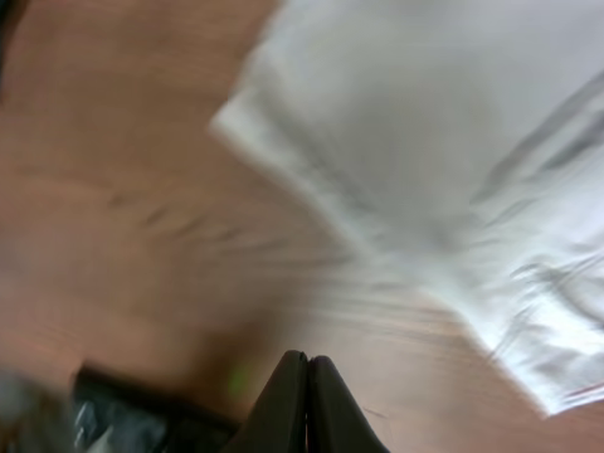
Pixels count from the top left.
> Where along the depth axis is point <199, 101>, counting from the camera?
[A] 39.6 in [B] 25.3 in [C] 16.2 in [D] 10.3 in
[D] 10.3 in
> Is point <296, 68> further away from the camera than point <4, 204>?
[A] Yes [B] No
[B] No
> depth of point <191, 239>
[A] 5.7 in [B] 12.3 in [C] 56.9 in [D] 26.4 in
[B] 12.3 in
> is the camera less than 20 in away from point <140, 38>
[A] Yes [B] No
[A] Yes
> What is the distance between point <240, 121> and point <4, 204>, measured point to point?
[A] 9.6 in [B] 20.8 in
[A] 9.6 in
> What is the depth value of point <337, 278>?
[A] 11.3 in [B] 6.0 in
[A] 11.3 in
> Checking: how far is point <140, 38> from point <296, 68>?
[A] 2.0 in [B] 4.1 in
[B] 4.1 in
> So how far away from us is point <240, 121> in this picture?
[A] 5.3 in [B] 10.2 in
[B] 10.2 in
